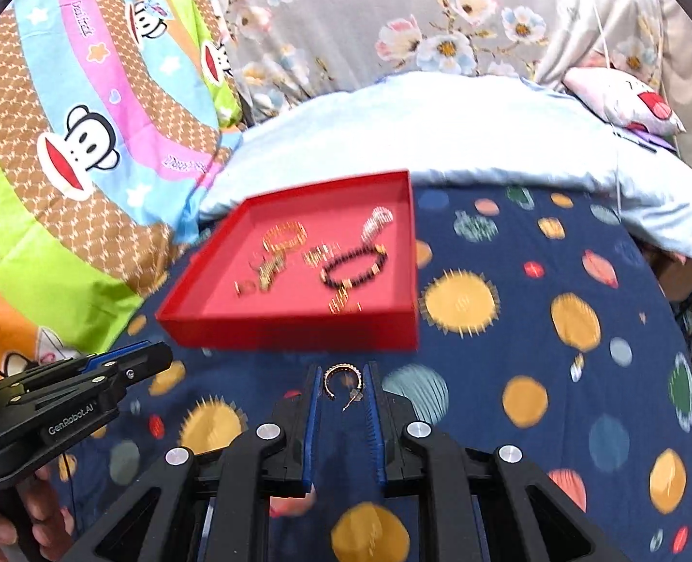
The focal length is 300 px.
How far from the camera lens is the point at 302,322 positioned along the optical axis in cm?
21.1

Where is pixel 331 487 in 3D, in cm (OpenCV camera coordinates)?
(-0.9, 12.9, 15.6)

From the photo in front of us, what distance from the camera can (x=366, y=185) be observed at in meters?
0.38

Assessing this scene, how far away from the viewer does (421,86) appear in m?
0.86

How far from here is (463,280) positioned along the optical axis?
260mm

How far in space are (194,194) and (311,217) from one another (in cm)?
27.1

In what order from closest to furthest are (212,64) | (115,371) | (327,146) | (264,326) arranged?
1. (115,371)
2. (264,326)
3. (327,146)
4. (212,64)

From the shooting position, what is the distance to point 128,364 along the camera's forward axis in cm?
12.8

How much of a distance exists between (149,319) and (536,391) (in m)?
0.43

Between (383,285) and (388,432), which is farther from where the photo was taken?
(383,285)

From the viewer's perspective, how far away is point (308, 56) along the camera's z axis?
89.7 centimetres

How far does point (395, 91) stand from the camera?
88.3 cm

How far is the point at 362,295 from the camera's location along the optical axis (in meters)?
0.28

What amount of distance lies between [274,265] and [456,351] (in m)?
0.22

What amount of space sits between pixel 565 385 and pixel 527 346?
45 millimetres

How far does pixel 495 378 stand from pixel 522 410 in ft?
0.11

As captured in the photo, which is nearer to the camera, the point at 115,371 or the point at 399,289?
the point at 115,371

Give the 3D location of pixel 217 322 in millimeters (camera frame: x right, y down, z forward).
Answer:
(-106, 33, 230)

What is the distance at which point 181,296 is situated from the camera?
286 mm

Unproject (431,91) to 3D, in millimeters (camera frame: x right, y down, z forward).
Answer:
(282, -637, 828)

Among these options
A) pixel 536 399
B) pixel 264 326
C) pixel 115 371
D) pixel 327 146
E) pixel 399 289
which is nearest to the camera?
pixel 115 371

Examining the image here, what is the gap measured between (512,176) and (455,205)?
0.352 feet

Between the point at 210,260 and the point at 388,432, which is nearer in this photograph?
the point at 388,432
